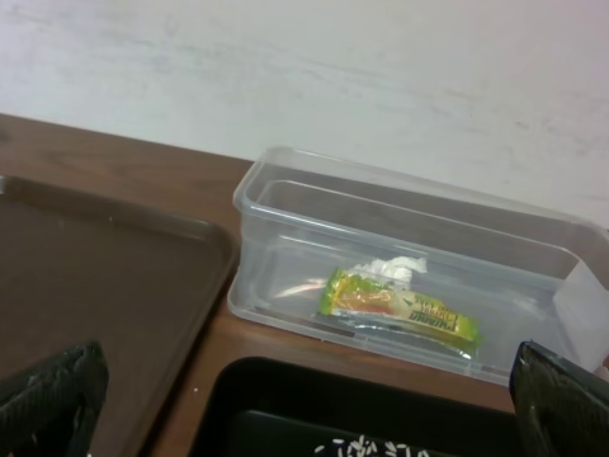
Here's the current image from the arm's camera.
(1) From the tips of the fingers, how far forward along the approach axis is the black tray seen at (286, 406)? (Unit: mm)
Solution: About 120 mm, forward only.
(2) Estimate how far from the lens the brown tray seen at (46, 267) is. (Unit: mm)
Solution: Its depth is about 342 mm.
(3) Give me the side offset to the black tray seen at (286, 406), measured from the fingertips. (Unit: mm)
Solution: Just about 12 mm left.
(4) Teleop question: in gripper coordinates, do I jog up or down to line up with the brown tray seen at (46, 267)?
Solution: Move the gripper down.
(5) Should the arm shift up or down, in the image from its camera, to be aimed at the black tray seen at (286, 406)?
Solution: Down.
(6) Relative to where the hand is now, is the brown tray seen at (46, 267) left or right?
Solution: Left, judging by the image.
